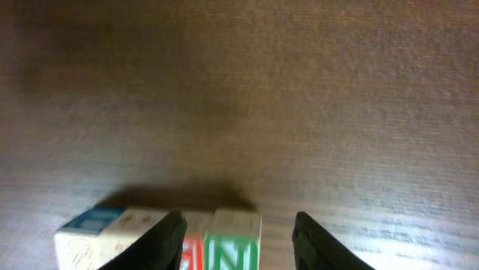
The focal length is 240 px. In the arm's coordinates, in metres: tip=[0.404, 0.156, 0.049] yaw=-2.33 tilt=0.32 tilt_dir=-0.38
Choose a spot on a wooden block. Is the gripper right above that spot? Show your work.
Wooden block: pixel (233, 233)
Where the gripper would land: (249, 177)
Error right in the image: about -0.007 m
Error up in the image: about -0.025 m
Image right, in the arm's axes = (cos(yaw), sin(yaw)) = (cos(-2.33), sin(-2.33)) = (-0.688, -0.725)
Image up, in the arm's axes = (-sin(yaw), cos(yaw)) = (0.725, -0.688)
Move = error right * image right + error up * image up = -0.007 * (-0.688, -0.725) + (-0.025) * (0.725, -0.688) = (-0.013, 0.022) m
Goal = tip + move = (0.404, 0.156) + (-0.013, 0.022) = (0.391, 0.178) m
Distance to move = sqrt((-0.013)^2 + 0.022^2) = 0.026 m
Lined up (within 0.02 m)? 0.026 >= 0.02, so no
